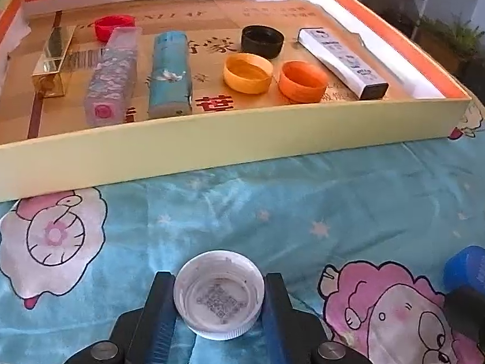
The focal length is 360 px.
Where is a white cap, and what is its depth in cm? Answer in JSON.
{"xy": [220, 285], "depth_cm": 12.1}
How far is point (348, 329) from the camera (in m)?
0.122
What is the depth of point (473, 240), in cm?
15.3
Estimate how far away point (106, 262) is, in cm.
13.2
